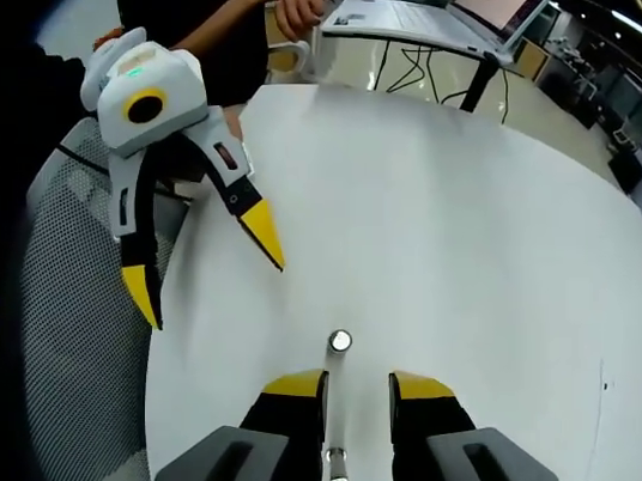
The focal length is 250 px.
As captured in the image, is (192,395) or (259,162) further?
(259,162)

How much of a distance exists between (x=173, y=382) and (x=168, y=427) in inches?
1.95

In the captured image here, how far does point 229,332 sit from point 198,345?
3.5cm

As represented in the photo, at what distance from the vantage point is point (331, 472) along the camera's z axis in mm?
113

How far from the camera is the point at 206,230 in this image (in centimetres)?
25.5

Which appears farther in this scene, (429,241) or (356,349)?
(429,241)

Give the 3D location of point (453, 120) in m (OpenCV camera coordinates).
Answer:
(0.216, -0.212, 0.356)

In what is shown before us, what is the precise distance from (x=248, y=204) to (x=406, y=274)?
0.15 metres

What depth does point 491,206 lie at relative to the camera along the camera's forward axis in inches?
10.57

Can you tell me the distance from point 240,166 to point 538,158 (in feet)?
1.64

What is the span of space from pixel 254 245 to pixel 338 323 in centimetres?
11.0

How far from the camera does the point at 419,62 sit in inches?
23.78

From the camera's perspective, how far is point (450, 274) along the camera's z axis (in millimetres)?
227

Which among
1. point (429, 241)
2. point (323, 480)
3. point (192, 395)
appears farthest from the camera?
point (429, 241)

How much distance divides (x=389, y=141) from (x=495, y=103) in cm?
239.1

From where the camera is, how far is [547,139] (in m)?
1.56

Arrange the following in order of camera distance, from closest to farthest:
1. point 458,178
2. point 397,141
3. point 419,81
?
point 458,178 < point 397,141 < point 419,81

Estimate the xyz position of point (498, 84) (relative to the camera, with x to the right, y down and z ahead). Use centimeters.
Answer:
(200.3, -195.7, 203.6)

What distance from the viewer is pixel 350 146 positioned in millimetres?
311

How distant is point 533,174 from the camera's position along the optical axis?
0.31 m

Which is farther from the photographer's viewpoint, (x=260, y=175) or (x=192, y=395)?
(x=260, y=175)

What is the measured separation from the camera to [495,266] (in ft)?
0.75

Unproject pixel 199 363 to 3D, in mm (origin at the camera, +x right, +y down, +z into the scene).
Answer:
(-114, 106, 191)
